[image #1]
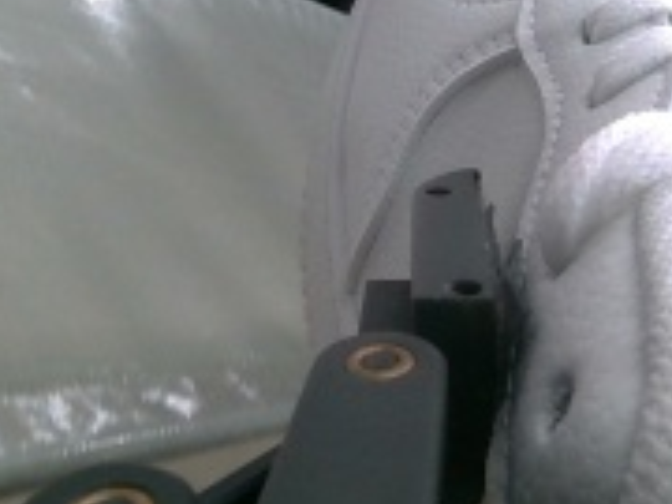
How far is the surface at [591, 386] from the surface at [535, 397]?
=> 0.8 cm.
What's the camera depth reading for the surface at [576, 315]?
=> 7.8 cm.
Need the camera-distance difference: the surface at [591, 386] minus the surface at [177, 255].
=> -19.5 cm.
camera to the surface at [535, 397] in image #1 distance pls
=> 7.9 cm.
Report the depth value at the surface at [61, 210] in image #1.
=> 24.6 cm.
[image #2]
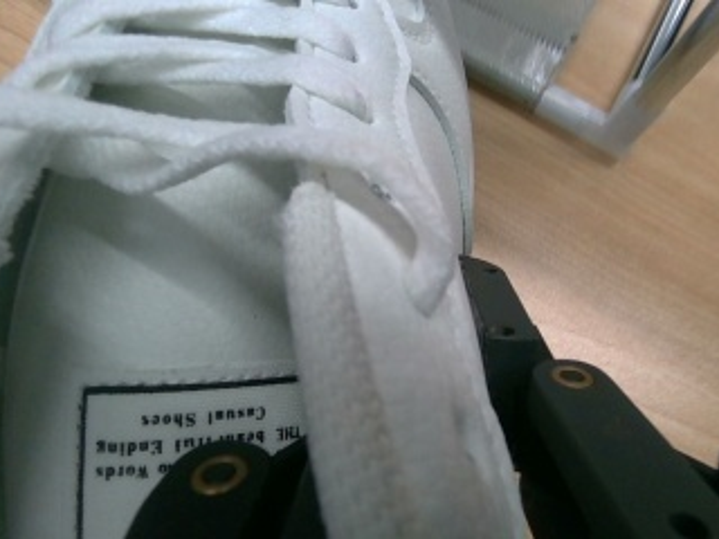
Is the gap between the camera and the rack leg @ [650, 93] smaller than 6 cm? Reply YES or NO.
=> NO.
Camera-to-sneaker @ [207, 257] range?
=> 10.0 cm.
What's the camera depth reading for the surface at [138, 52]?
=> 9.7 cm.
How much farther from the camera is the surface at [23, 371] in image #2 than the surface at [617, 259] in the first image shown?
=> 2.3 cm.
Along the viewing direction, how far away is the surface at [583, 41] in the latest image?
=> 17.9 cm.
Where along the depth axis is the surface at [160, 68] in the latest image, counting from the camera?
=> 9.7 cm.
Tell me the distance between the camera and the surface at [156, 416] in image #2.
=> 9.7 cm.
